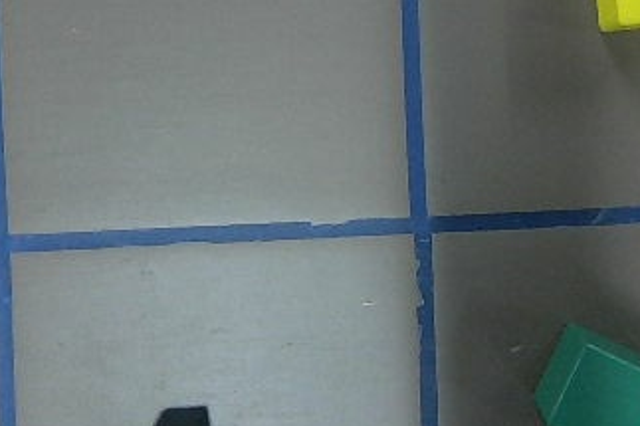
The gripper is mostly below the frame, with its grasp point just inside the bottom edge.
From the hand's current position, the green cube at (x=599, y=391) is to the right.
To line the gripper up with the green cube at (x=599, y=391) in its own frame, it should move 82 mm right and 134 mm down.
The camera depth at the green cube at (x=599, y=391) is 481 mm.
